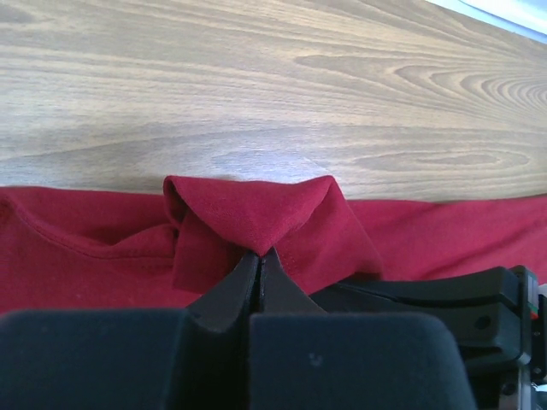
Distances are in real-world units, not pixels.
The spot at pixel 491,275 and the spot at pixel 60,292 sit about 21.7 cm from each other.
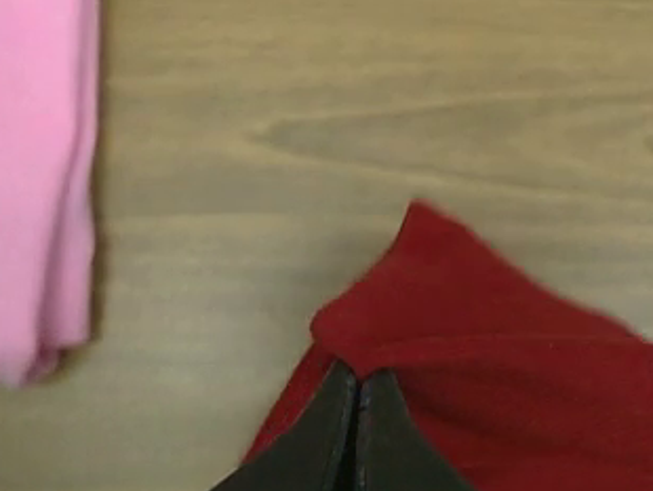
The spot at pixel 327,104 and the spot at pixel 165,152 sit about 5.1 cm from each other.
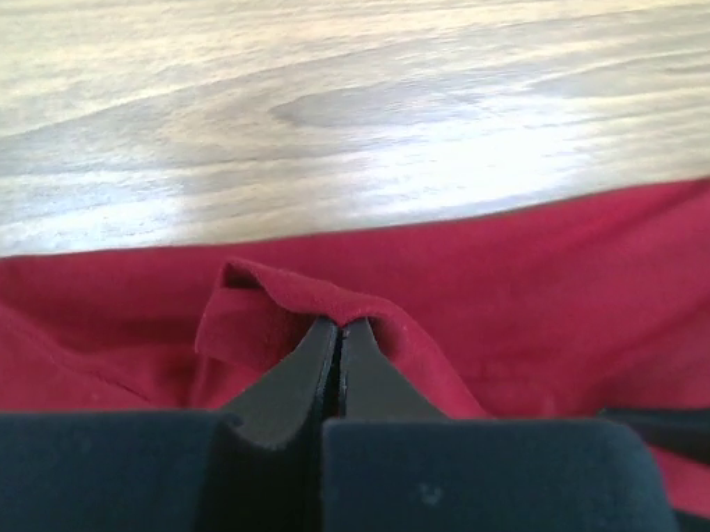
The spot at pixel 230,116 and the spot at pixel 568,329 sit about 17.9 cm from each other.
